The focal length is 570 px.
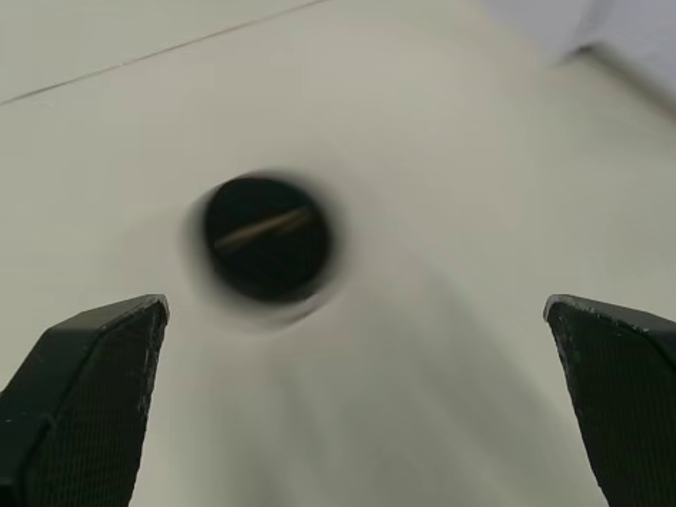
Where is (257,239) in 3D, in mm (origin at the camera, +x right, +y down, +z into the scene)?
(-32, -6, 225)

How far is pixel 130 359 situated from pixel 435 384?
137 millimetres

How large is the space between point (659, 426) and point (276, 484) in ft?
0.419

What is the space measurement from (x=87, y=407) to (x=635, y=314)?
0.259ft

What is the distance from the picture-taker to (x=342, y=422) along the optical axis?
7.51 inches

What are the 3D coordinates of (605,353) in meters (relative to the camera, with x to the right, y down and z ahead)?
(0.040, 0.015, 0.085)

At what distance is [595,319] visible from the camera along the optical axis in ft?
0.292

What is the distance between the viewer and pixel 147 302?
93 mm

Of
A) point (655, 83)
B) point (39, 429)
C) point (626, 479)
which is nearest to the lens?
point (39, 429)

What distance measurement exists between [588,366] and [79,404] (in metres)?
0.075

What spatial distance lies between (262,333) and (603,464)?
0.140 m

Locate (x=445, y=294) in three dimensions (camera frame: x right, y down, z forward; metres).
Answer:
(0.042, 0.016, 0.222)

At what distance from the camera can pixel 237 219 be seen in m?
0.228

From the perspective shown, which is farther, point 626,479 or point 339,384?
point 339,384

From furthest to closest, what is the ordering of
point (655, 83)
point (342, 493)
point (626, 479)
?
point (655, 83), point (342, 493), point (626, 479)

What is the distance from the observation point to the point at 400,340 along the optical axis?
0.690ft

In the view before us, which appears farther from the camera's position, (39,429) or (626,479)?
(626,479)

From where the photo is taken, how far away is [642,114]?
290 millimetres

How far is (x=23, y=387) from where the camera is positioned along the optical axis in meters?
0.063

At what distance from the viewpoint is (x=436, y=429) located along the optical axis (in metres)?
0.187

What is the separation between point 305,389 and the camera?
197mm

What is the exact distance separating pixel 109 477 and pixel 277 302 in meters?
0.144

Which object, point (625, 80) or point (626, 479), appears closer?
point (626, 479)
